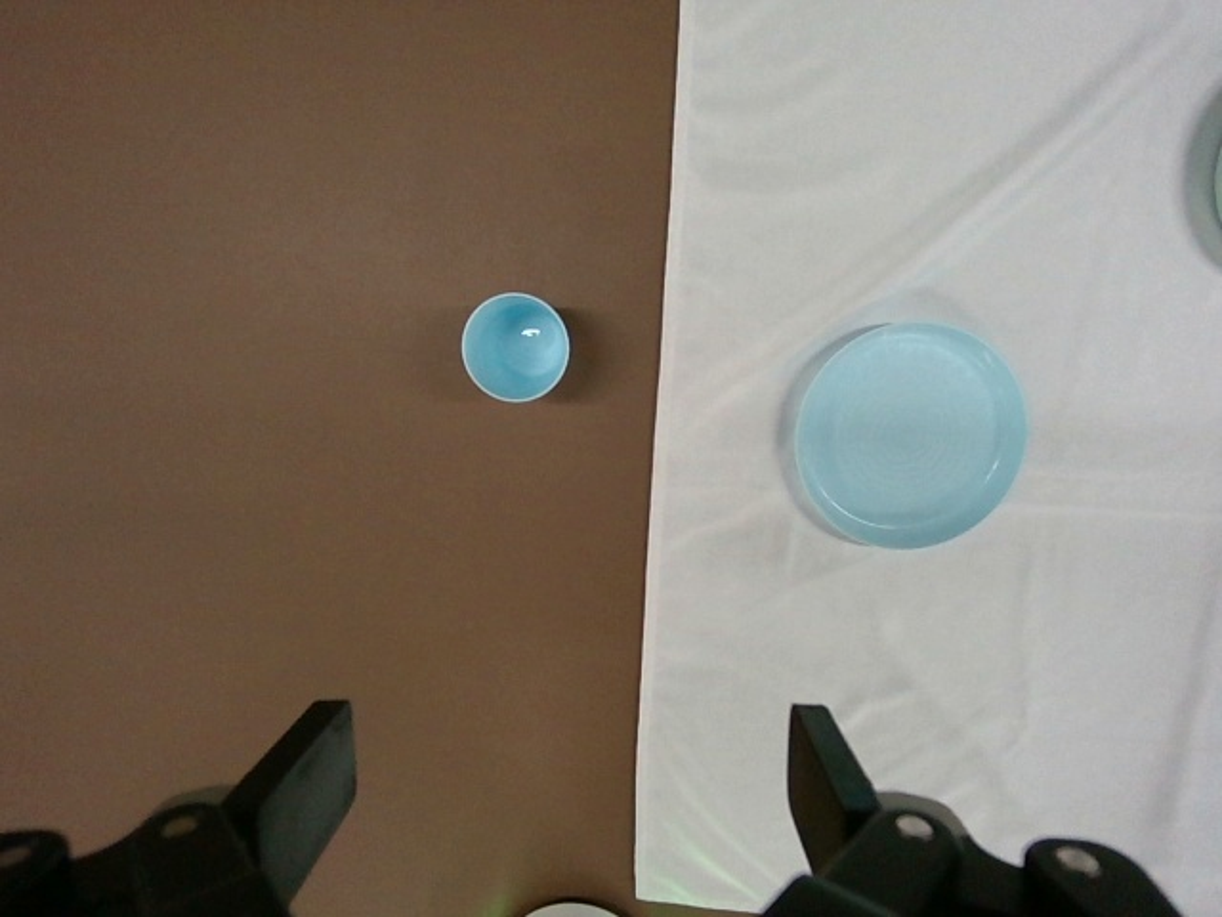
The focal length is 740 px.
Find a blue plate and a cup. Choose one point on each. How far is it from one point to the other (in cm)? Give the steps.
Blue plate: pixel (909, 436), depth ~ 60.4 cm
Cup: pixel (514, 348), depth ~ 60.3 cm
Offset in the image plane ~ 33.1 cm
Depth offset = 60.4 - 60.3 = 0.1 cm
Total distance = sqrt(offset in the image plane**2 + depth offset**2) = sqrt(33.1**2 + 0.1**2) = 33.1 cm
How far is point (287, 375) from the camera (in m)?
0.617
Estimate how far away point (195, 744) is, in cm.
68.5
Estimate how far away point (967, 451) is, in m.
0.604
